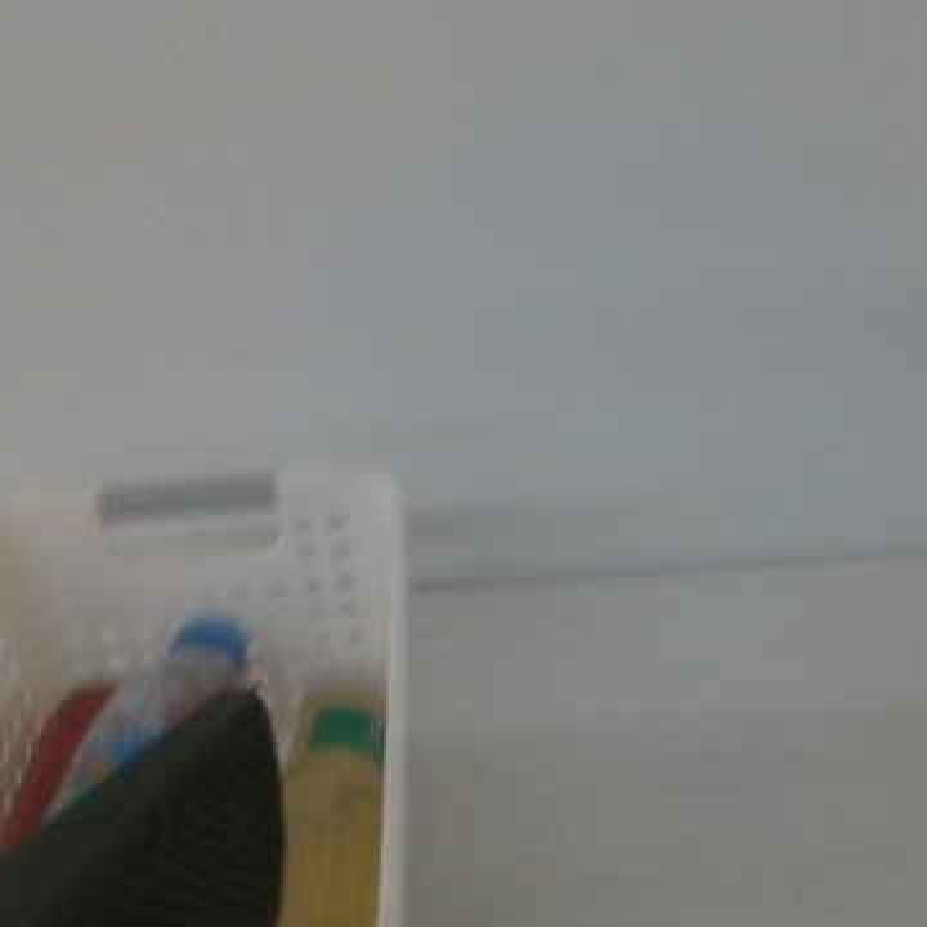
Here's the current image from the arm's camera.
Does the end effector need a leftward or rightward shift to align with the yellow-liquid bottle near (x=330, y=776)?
Left.
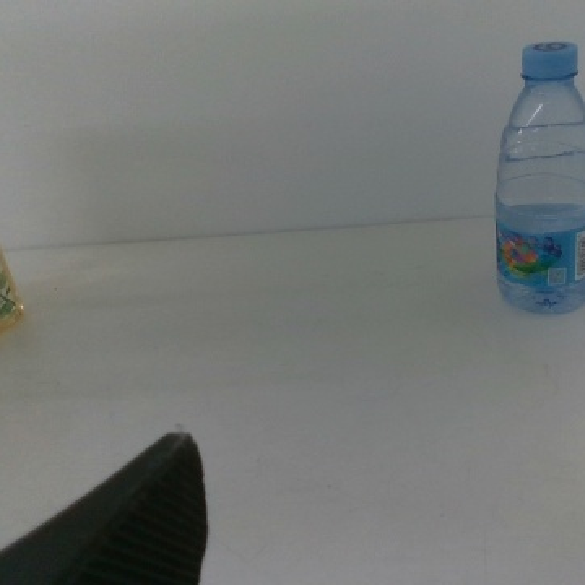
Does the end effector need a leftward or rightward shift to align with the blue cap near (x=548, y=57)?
Right.
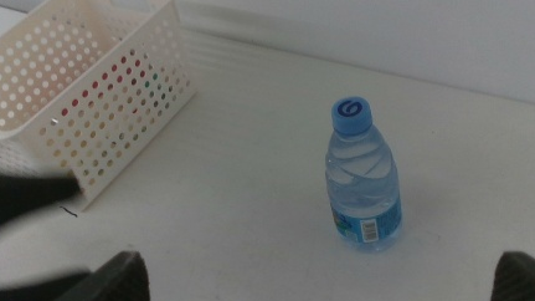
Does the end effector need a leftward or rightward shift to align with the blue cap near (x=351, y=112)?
Right.
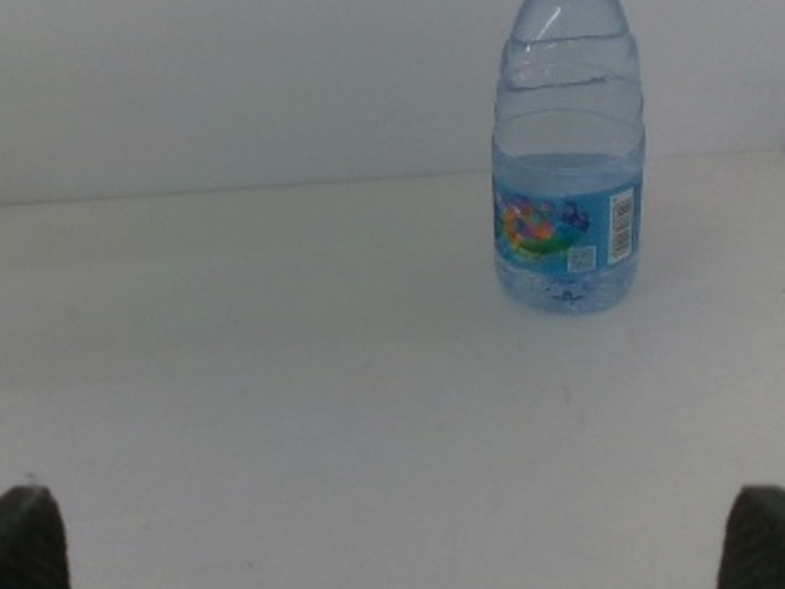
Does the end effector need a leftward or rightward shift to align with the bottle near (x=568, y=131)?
Right.
